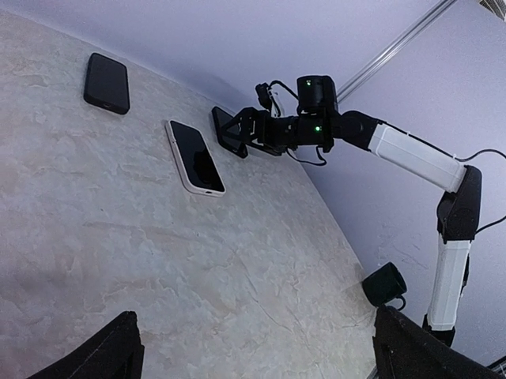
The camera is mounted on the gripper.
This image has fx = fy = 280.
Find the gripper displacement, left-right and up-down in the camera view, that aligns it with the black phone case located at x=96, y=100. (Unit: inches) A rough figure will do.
left by 9 inches and up by 2 inches
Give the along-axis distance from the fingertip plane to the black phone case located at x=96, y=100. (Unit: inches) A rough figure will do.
12 inches
